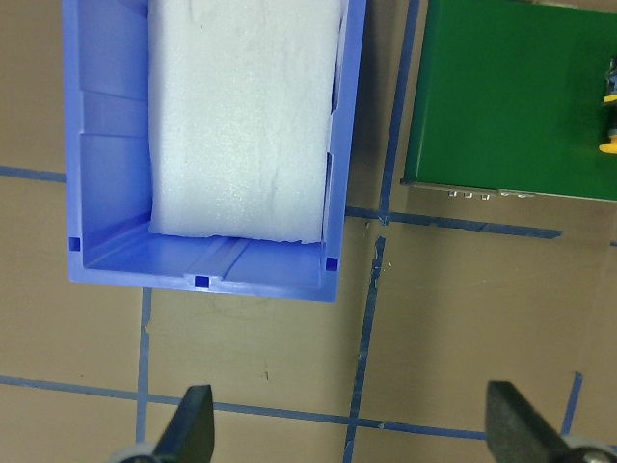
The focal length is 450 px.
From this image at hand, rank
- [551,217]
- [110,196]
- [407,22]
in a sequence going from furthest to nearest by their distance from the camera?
[551,217], [407,22], [110,196]

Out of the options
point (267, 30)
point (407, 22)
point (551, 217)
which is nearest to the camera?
point (267, 30)

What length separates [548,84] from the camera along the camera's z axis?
361 millimetres

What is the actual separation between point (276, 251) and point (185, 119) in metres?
0.15

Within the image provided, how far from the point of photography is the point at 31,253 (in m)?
0.47

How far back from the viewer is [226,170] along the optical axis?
16.42 inches

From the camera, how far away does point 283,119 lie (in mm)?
408

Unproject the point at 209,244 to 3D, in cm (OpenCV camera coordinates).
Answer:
(-9.4, 1.0, 41.2)

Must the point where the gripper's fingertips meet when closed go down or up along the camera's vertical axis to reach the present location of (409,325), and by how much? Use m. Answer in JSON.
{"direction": "down", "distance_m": 0.042}

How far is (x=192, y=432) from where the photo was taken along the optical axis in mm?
122

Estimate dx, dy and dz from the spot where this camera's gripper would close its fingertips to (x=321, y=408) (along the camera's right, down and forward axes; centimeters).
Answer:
(-0.1, 13.9, 34.2)

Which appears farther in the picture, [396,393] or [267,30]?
[396,393]

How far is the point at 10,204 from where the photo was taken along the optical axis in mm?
463

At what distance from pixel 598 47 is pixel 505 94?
0.08 metres

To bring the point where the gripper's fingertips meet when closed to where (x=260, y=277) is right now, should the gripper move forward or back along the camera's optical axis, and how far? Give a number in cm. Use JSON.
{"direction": "forward", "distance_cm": 18.4}

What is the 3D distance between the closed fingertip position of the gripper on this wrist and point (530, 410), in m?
0.06

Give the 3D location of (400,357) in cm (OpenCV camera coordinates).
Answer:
(9.8, 13.6, 48.8)

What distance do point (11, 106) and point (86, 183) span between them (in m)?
0.20

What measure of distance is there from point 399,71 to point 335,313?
0.25 metres

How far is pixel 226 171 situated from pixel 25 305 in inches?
10.89

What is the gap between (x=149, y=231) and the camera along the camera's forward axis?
0.43m

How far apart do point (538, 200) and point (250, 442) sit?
1.344ft

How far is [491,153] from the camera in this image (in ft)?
1.22

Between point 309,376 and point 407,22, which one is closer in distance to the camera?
point 407,22

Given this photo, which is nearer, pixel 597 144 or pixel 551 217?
pixel 597 144

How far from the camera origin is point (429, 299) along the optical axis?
1.556 ft

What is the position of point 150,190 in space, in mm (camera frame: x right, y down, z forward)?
(-155, -41, 434)
